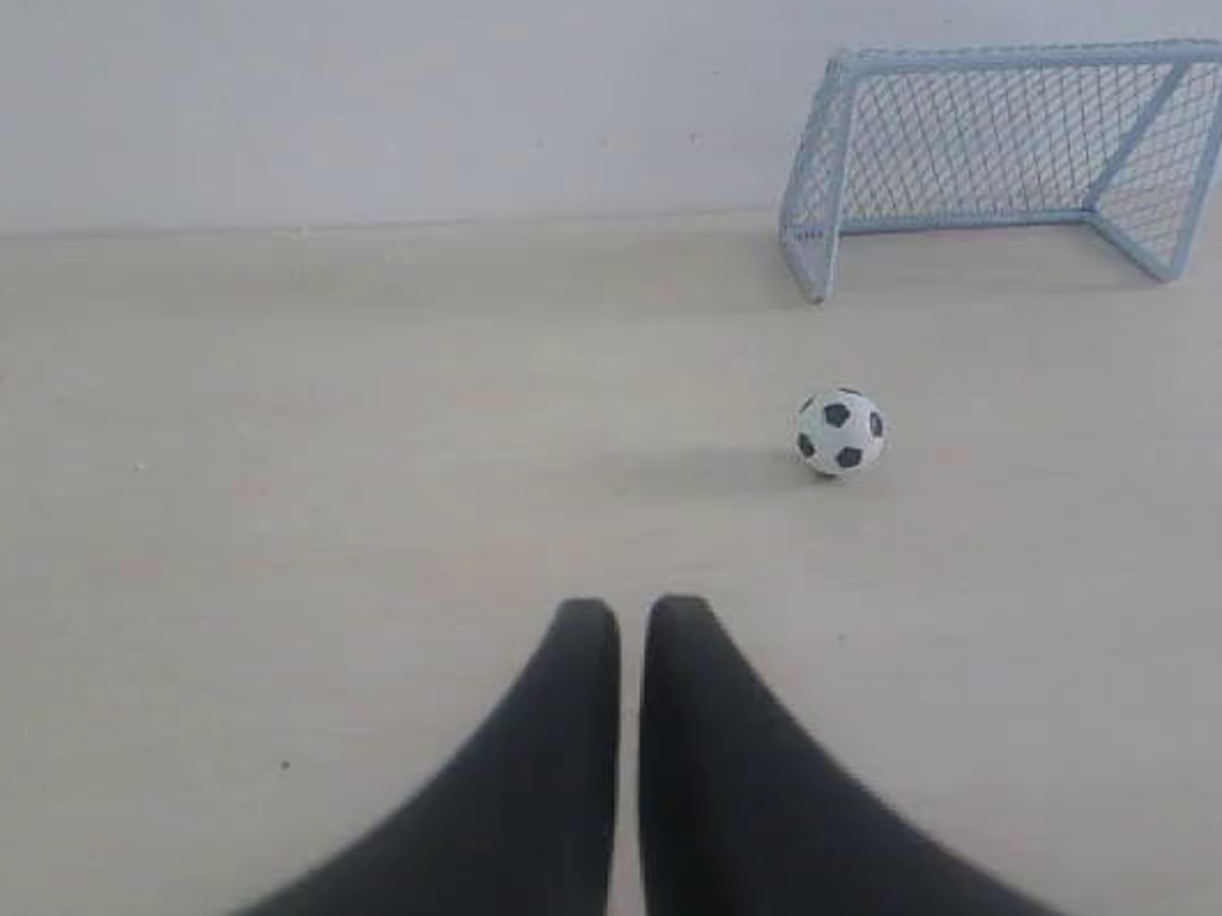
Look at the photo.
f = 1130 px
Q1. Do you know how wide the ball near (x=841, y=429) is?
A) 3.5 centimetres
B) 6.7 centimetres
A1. A

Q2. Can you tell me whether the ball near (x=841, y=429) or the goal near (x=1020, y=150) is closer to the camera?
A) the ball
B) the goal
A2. A

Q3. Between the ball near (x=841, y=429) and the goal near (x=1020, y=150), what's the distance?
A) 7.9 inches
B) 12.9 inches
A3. B

